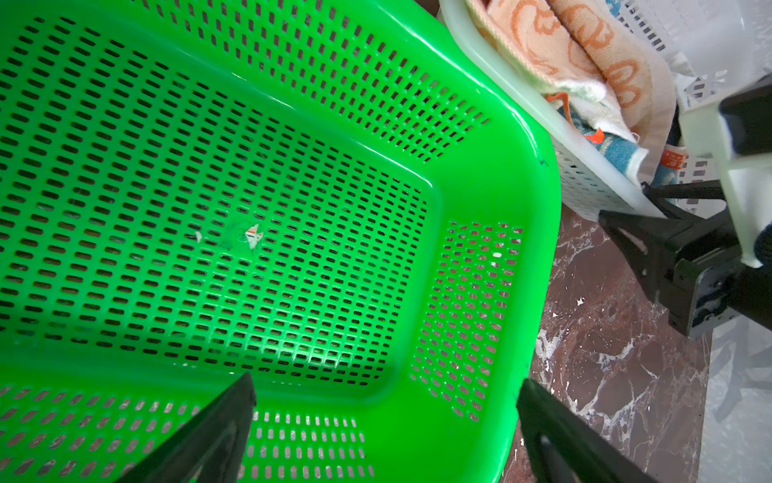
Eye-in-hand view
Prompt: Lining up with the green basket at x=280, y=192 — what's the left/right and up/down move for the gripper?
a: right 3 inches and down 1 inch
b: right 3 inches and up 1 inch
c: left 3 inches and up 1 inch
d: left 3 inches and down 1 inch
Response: c: left 3 inches and up 1 inch

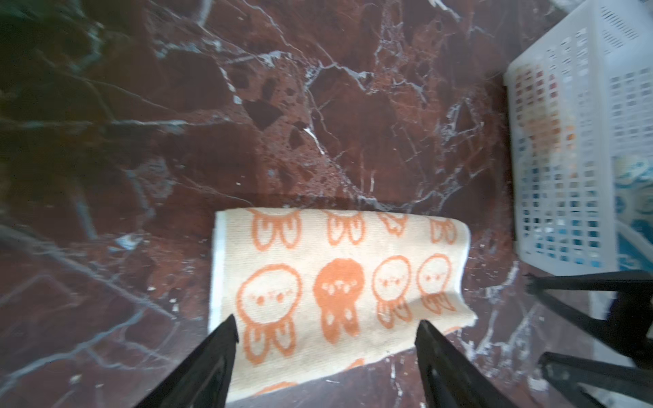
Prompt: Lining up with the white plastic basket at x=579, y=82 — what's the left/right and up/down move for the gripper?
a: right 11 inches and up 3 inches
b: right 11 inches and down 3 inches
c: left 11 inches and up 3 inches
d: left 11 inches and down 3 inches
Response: a: right 11 inches and up 3 inches

